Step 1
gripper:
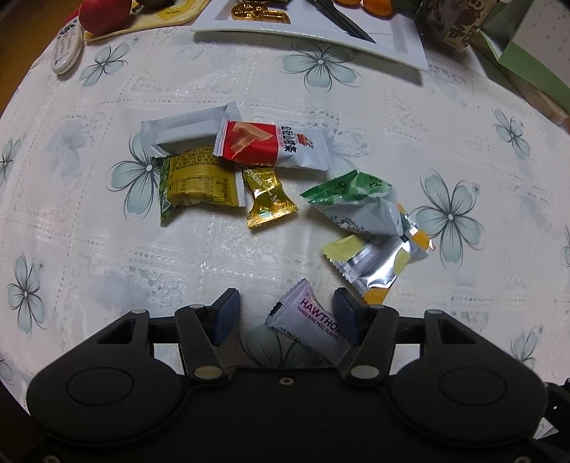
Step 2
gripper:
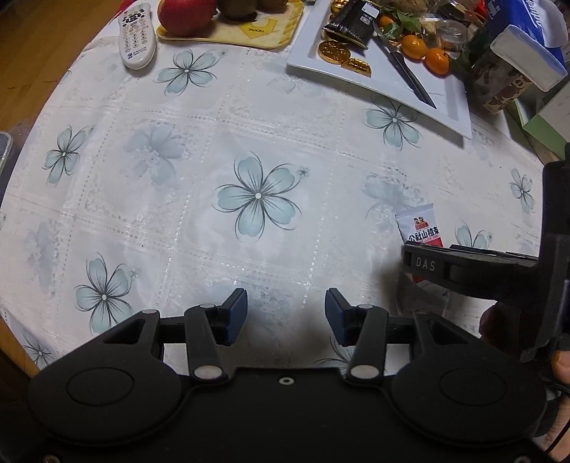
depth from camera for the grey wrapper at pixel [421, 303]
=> 23.3 centimeters.
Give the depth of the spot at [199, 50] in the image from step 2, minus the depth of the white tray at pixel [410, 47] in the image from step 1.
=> 4.9 centimeters.
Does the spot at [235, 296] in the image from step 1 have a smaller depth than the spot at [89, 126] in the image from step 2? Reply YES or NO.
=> YES.
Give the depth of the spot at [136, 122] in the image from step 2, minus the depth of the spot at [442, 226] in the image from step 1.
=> 4.8 centimeters.
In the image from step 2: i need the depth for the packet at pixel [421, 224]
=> 24.3 centimeters.
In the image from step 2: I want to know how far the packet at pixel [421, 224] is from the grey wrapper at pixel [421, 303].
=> 7.9 centimeters.
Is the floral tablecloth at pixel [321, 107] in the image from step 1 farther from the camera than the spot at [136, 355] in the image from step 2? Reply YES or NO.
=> YES.
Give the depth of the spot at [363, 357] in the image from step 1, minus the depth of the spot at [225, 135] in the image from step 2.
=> -17.8 centimeters.
